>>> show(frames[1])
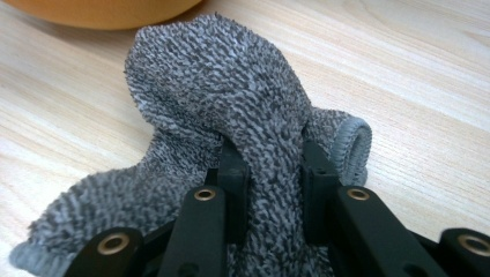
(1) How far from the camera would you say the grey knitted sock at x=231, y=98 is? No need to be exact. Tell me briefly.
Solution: Close to 8 cm.
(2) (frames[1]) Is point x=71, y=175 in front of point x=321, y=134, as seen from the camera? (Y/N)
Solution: N
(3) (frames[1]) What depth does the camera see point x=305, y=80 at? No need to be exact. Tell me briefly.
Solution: Close to 14 cm.
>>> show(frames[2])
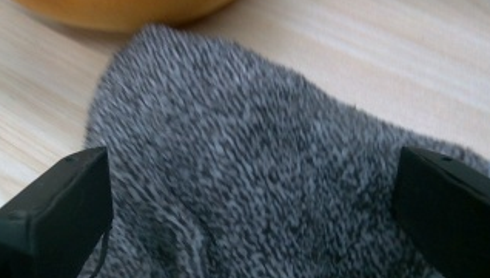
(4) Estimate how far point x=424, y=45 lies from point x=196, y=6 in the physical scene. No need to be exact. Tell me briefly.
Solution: Just about 10 cm.
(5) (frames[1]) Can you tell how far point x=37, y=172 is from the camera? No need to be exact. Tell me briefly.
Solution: Approximately 11 cm.
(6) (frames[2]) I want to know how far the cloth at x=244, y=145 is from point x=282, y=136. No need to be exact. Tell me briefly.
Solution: roughly 1 cm
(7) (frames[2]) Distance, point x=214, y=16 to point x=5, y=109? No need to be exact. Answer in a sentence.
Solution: That's roughly 11 cm.
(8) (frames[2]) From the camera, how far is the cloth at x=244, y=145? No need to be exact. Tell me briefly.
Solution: Depth: 9 cm.
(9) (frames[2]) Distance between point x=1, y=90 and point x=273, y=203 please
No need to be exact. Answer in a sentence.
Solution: They're about 14 cm apart.
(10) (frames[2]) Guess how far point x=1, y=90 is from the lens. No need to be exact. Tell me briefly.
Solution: 15 cm.
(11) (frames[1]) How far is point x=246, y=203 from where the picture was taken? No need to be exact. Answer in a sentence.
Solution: It's 7 cm away.
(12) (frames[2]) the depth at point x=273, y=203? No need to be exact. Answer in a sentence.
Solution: Point x=273, y=203 sits about 9 cm away.
